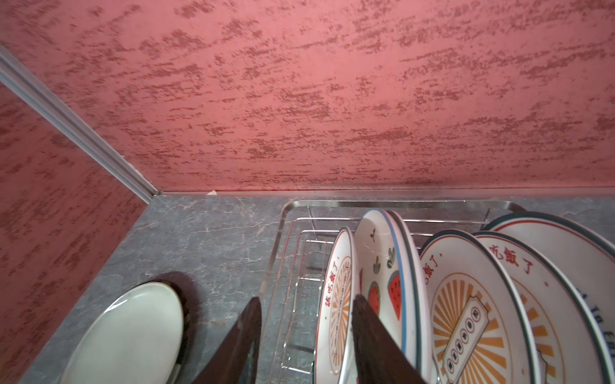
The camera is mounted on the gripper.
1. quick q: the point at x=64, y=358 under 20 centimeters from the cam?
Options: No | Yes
No
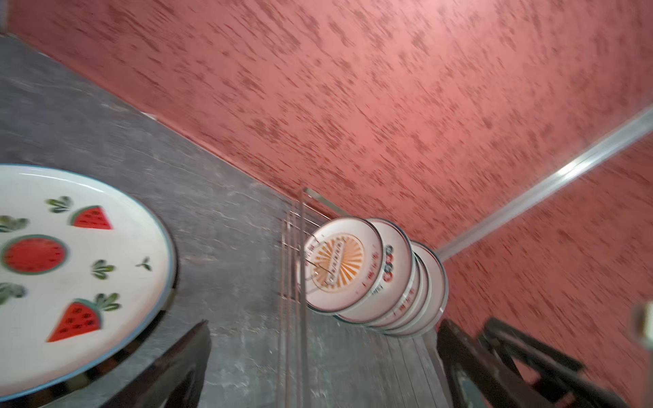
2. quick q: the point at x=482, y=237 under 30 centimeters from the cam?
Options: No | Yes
No
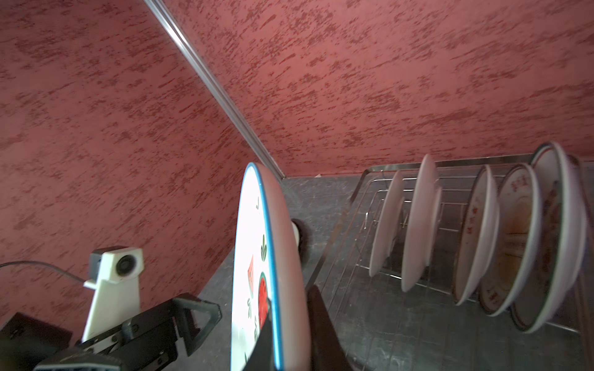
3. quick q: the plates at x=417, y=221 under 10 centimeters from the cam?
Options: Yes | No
No
